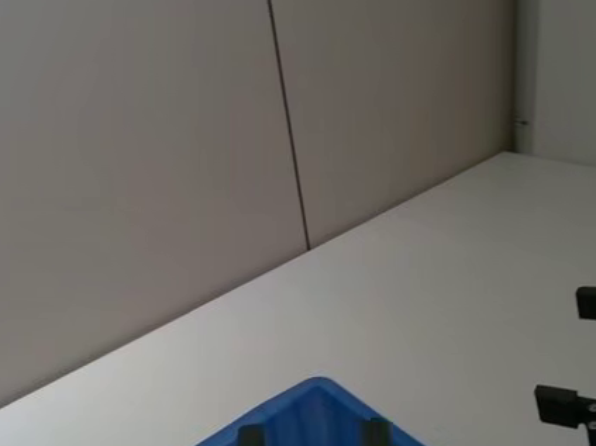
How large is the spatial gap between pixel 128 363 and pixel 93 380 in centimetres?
3.5

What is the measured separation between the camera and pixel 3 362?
49.5cm

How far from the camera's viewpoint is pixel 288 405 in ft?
1.175

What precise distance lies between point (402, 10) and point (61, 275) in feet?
1.701

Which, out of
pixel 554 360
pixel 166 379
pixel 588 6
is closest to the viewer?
pixel 554 360

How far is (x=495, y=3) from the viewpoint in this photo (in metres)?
0.836

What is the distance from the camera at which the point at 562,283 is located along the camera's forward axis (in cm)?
56.9

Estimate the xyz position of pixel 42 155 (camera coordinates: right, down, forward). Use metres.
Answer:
(-0.223, -0.059, 0.482)

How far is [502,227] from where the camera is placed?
696 mm

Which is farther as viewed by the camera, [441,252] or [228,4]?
[441,252]

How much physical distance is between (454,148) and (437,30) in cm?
18.2

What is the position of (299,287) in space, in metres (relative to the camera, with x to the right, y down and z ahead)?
(0.001, 0.072, 0.614)

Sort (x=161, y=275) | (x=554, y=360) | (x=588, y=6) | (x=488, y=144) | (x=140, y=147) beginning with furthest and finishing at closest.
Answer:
(x=488, y=144), (x=588, y=6), (x=161, y=275), (x=140, y=147), (x=554, y=360)

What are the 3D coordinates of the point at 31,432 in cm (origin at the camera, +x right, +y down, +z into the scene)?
(-22.7, 17.8, 45.4)

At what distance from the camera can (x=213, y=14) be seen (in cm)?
55.8

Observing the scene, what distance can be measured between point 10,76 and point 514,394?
48.1cm

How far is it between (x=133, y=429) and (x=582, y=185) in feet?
2.203

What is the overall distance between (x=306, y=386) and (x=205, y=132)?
312 millimetres

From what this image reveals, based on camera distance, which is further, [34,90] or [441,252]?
[441,252]

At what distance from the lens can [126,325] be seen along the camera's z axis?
0.569 m

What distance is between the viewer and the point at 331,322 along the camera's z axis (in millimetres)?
552

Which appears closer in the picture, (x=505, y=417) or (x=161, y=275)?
(x=505, y=417)

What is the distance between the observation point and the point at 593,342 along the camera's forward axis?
479 mm
